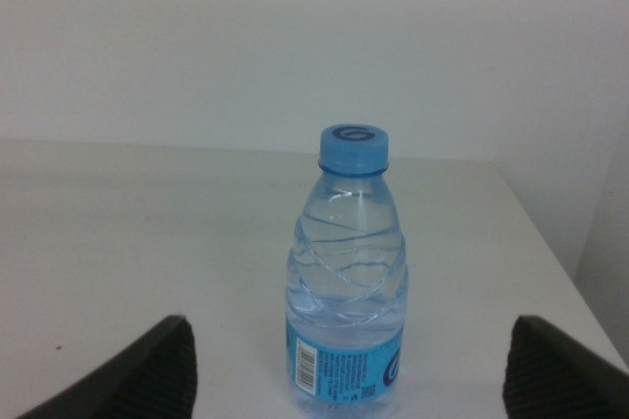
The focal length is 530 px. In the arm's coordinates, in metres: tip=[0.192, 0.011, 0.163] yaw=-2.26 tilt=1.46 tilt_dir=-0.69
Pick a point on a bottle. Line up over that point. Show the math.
Bottle: pixel (346, 286)
Spot straight below the gripper: below the image
Error right in the image ~ 0.005 m
Error up in the image ~ 0.110 m
Image right, in the arm's axes = (cos(yaw), sin(yaw)) = (cos(-2.26), sin(-2.26)) = (-0.636, -0.772)
Image up, in the arm's axes = (-sin(yaw), cos(yaw)) = (0.772, -0.636)
Move = error right * image right + error up * image up = 0.005 * (-0.636, -0.772) + 0.110 * (0.772, -0.636) = (0.082, -0.074) m
Goal = tip + move = (0.192, 0.011) + (0.082, -0.074) = (0.274, -0.063) m
Length of the move = sqrt(0.082**2 + (-0.074)**2) = 0.110 m
Lined up before the move (within 0.02 m)? 0.110 >= 0.02, so no
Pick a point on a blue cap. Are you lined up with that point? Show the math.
Blue cap: pixel (354, 146)
Spot straight below the gripper: below the image
Error right in the image ~ 0.005 m
Error up in the image ~ 0.125 m
Image right, in the arm's axes = (cos(yaw), sin(yaw)) = (cos(-2.26), sin(-2.26)) = (-0.636, -0.772)
Image up, in the arm's axes = (-sin(yaw), cos(yaw)) = (0.772, -0.636)
Move = error right * image right + error up * image up = 0.005 * (-0.636, -0.772) + 0.125 * (0.772, -0.636) = (0.093, -0.083) m
Goal = tip + move = (0.192, 0.011) + (0.093, -0.083) = (0.285, -0.072) m
Length of the move = sqrt(0.093**2 + (-0.083)**2) = 0.125 m
Lined up (within 0.02 m)? 0.125 >= 0.02, so no
